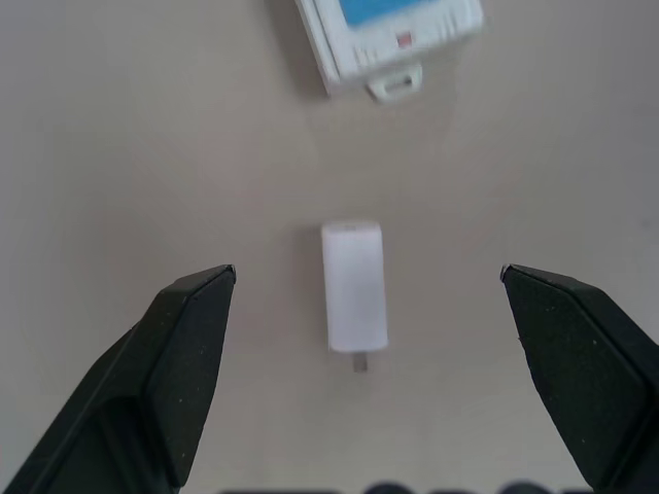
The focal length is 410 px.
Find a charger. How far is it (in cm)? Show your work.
Position in the image: (355, 287)
Opposite edges: (326, 298), (385, 294)
Apparent size = sqrt((385 - 326)**2 + (298 - 294)**2) = 59 px
Physical size ~ 2.2 cm
Depth = focal length * physical size / apparent size = 410 * 2.2 / 59 = 15.3 cm
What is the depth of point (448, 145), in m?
0.173
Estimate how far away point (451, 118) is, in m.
0.170
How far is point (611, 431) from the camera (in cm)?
6.4
